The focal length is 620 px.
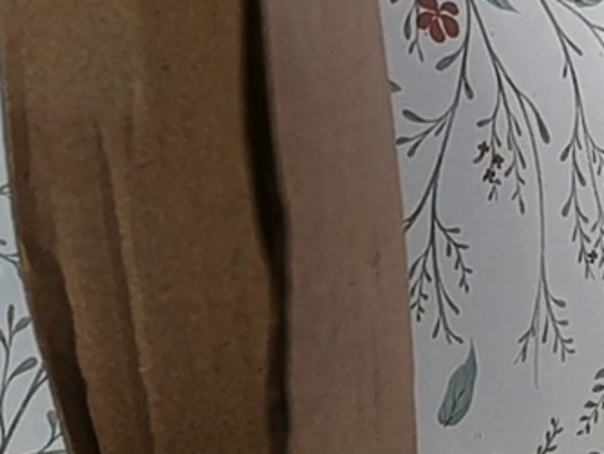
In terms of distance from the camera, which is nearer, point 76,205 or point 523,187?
point 76,205

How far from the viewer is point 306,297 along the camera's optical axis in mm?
73

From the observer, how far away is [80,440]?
7.8 cm

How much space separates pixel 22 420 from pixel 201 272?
13.0 centimetres

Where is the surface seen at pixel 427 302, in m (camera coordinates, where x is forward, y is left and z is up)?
(0.184, -0.038, -0.023)

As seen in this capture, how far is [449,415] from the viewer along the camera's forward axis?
0.187 metres

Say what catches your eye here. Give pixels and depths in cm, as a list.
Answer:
- card (198, 203): 7.1 cm

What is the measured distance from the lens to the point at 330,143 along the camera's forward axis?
0.075m

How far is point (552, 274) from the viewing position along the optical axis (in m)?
0.190

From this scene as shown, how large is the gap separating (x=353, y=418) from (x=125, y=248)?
0.036m

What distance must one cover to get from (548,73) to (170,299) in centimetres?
16.0

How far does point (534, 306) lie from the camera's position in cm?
19.0

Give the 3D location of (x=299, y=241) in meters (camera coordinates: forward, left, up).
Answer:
(0.072, 0.000, -0.002)

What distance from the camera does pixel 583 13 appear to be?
18.8cm

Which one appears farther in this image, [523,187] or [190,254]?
[523,187]

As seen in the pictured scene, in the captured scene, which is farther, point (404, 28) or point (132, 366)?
point (404, 28)

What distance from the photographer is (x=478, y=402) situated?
18.9 cm
